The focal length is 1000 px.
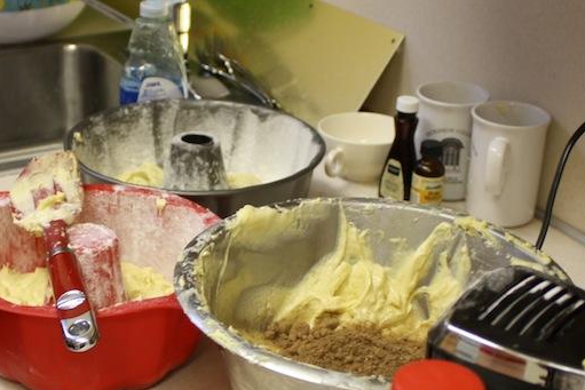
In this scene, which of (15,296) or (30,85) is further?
(30,85)

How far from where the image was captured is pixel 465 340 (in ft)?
1.84

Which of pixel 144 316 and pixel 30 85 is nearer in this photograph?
pixel 144 316

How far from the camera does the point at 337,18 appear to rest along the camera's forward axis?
1.53 m

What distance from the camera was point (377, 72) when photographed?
1450mm

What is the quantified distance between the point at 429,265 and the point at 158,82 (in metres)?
0.58

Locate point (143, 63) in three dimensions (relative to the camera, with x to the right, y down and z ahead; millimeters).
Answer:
(-214, -189, 1434)

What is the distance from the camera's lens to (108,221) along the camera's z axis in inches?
42.7

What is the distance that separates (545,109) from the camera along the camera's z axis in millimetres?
1226

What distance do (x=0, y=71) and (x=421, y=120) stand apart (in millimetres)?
840

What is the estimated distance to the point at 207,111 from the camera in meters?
1.34

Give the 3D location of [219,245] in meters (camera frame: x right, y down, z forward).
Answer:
(-0.07, 0.05, 0.92)

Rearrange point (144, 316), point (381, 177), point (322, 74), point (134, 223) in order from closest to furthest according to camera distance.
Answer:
point (144, 316), point (134, 223), point (381, 177), point (322, 74)

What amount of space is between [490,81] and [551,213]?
0.21 meters

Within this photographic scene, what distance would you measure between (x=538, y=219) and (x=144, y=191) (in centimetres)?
50

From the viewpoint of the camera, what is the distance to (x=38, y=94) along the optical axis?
180cm

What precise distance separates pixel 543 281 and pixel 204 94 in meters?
1.07

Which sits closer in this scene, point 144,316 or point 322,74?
point 144,316

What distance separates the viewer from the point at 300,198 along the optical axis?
109 cm

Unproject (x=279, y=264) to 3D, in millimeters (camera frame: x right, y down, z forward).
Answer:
(-13, 69, 984)

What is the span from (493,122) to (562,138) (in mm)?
81

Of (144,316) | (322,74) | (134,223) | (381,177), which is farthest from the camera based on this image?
(322,74)

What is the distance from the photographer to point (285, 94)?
1.59 metres
